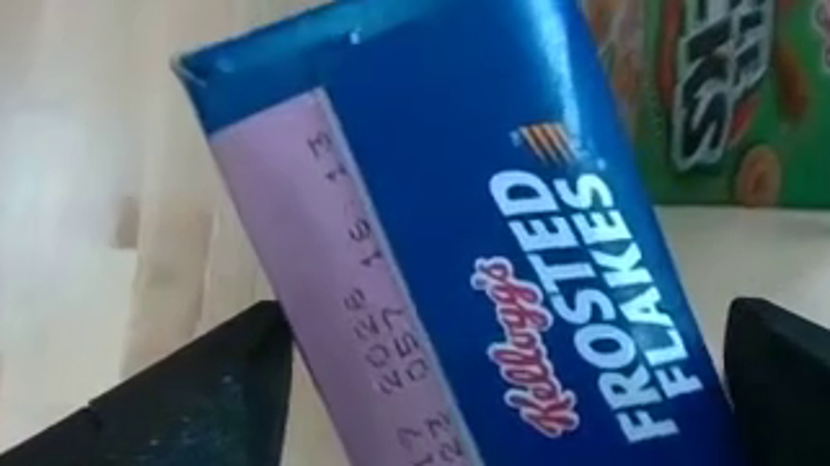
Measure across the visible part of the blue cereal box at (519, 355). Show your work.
Physical span ≈ 3.7 cm
Edge pixels: (337, 427), (681, 293)
Apparent span = √((681 - 337)² + (427 - 293)²) = 369 px
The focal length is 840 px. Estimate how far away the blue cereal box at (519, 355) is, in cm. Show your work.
Distance = focal length × physical span / apparent span = 840 × 3.7 / 369 = 8.4 cm
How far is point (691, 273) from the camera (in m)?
0.227
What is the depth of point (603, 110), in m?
0.084
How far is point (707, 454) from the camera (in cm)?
8.8
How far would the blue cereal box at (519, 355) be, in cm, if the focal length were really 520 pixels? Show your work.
Distance = focal length × physical span / apparent span = 520 × 3.7 / 369 = 5.2 cm
